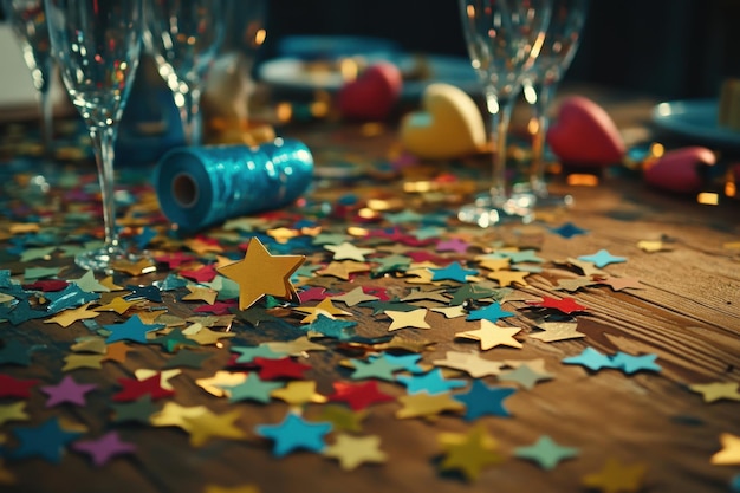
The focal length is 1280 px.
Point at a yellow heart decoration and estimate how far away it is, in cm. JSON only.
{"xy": [443, 124], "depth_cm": 103.7}
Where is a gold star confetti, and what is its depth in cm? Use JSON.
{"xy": [263, 274], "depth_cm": 70.5}
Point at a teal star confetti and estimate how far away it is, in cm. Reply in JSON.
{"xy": [294, 434], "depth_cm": 57.0}
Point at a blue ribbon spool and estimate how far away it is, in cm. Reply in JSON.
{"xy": [231, 181], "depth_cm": 82.1}
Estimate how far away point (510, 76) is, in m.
0.850
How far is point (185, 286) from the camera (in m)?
0.725
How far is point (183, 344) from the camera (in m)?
0.648
